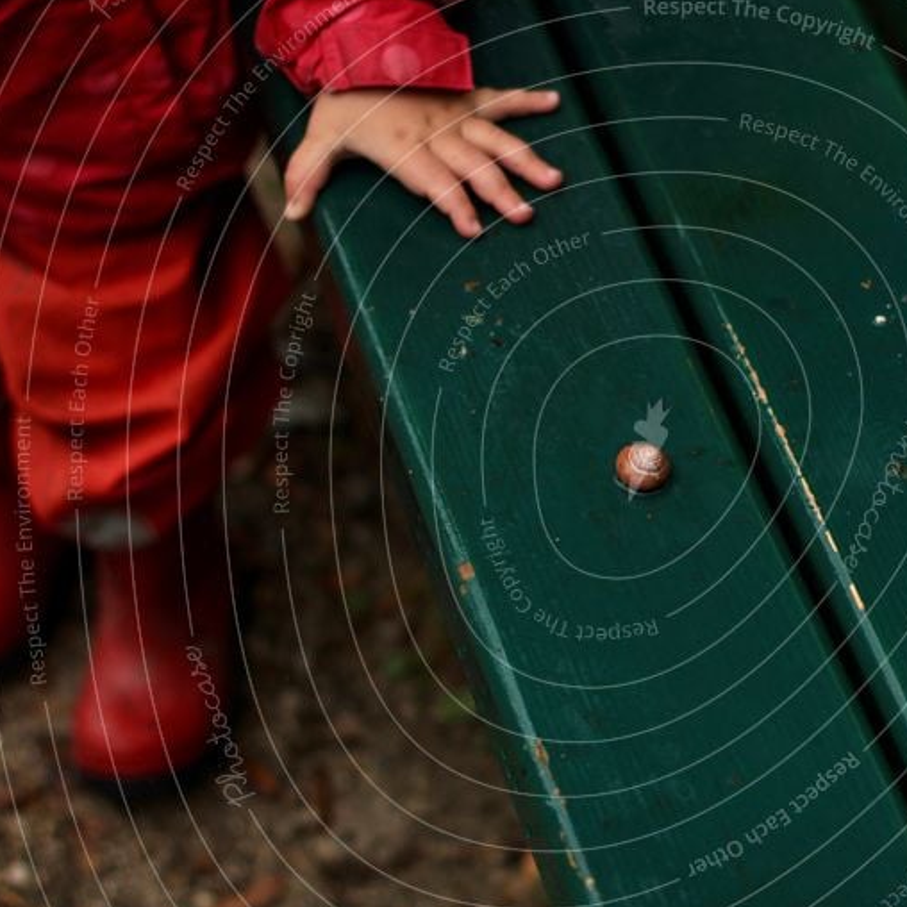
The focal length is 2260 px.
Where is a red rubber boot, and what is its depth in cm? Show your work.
Location: (158, 657)
Endpoints: (125, 782), (197, 515)
Size in pixels = √((197 - 125)² + (782 - 515)²) = 277 px
Real size ≈ 16.0 cm
Distance from the camera = focal length × real size / size in pixels = 2260 × 16.0 / 277 = 130.5 cm
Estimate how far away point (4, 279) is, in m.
1.08
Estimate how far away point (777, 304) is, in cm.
89.4
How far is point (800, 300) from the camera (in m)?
0.90
